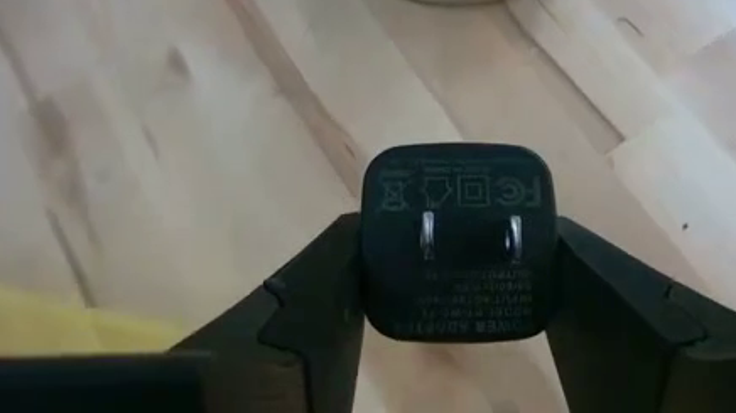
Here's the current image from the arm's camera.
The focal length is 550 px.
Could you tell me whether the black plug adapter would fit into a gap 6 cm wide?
yep

